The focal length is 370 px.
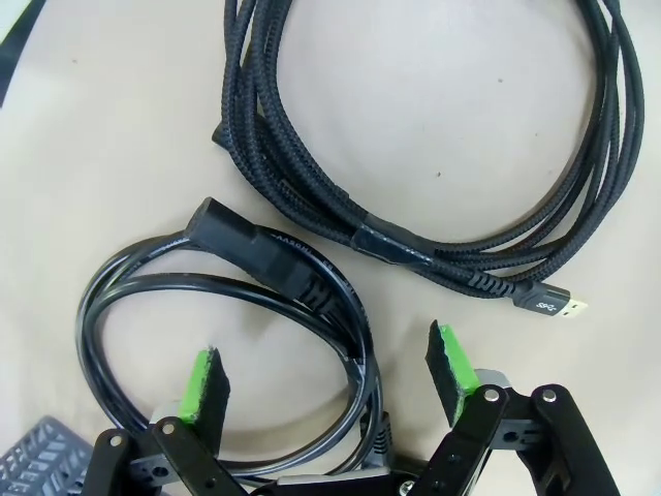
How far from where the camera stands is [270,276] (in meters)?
0.12

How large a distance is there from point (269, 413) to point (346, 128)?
0.466 feet

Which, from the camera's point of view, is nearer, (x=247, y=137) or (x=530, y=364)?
(x=247, y=137)

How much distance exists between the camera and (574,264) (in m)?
0.15

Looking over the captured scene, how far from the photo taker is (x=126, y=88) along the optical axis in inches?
5.27

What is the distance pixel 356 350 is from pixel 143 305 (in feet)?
0.34

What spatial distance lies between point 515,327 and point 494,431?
8.9 centimetres

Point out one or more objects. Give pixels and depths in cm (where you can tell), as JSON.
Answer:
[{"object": "metal USB plug", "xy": [547, 302], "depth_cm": 13.1}, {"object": "braided black coil", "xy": [413, 248], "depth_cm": 13.1}, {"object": "smooth black power cord", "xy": [155, 300]}, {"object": "chunky plug", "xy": [243, 243], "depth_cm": 11.6}]

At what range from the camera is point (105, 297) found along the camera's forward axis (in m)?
0.15

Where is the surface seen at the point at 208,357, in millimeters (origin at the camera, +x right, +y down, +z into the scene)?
(-44, 37, 125)

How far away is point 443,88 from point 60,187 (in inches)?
7.11

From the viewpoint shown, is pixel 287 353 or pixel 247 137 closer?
pixel 247 137

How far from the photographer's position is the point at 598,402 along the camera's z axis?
6.68 inches

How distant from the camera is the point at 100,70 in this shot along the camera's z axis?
132mm

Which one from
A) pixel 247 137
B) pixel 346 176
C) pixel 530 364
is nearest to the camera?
pixel 247 137

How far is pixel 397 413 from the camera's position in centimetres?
17.5

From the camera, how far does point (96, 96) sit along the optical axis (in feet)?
0.44

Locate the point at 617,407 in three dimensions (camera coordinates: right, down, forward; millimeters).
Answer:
(178, 96, 171)
